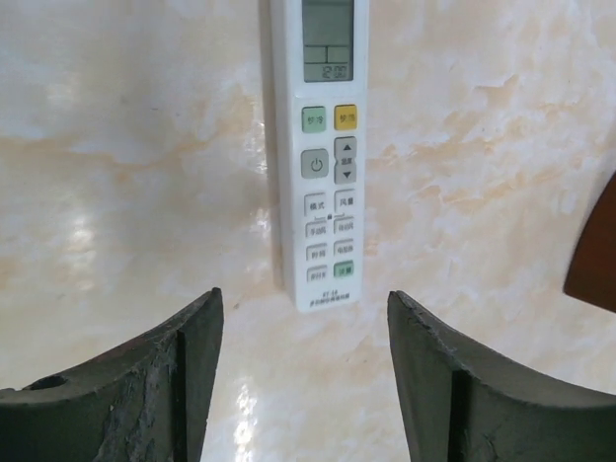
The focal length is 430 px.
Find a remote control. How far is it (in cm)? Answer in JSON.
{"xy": [320, 27], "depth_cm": 16.3}
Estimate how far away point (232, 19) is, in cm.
16.7
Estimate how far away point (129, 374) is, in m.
0.077
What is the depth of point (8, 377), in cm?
18.2
